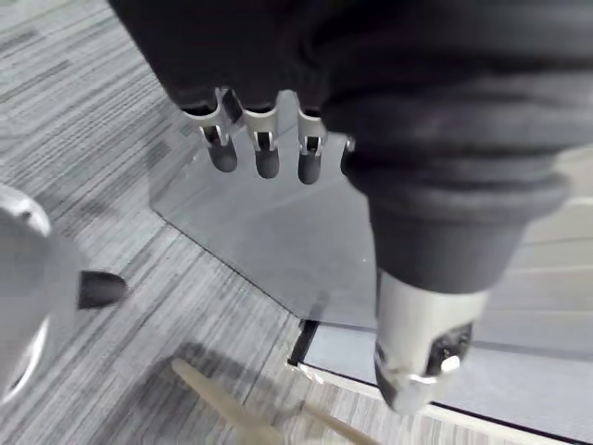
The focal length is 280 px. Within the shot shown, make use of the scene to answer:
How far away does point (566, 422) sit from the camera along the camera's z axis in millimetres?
365

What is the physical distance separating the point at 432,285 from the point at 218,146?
13.8cm

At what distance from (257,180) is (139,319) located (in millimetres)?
419

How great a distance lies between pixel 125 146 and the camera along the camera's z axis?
0.593 meters

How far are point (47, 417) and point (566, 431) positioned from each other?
0.779 metres

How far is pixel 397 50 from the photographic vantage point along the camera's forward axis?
0.042 meters

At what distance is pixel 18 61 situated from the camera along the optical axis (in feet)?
1.661

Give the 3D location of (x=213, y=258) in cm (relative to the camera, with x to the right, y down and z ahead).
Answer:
(-21.9, 6.4, 67.9)

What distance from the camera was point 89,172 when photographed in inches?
21.56

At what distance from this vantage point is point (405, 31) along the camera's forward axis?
0.039 m

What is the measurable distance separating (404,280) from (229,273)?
0.674 m

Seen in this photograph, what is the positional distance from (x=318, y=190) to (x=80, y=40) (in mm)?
649

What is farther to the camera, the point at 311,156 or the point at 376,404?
the point at 376,404

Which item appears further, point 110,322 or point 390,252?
point 110,322

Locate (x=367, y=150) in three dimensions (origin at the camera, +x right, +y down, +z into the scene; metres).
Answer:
(0.013, -0.016, 0.055)

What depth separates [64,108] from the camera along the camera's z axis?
1.769ft

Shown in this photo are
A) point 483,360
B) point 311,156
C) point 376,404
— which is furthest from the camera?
point 376,404

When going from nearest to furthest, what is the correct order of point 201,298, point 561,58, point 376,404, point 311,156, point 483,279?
point 561,58, point 483,279, point 311,156, point 201,298, point 376,404

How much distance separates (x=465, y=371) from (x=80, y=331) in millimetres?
683

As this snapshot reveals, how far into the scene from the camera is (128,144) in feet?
1.958

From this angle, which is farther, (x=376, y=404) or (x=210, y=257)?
(x=376, y=404)

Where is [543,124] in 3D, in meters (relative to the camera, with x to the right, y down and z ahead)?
(0.035, -0.016, 0.041)

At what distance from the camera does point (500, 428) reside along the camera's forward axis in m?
0.406
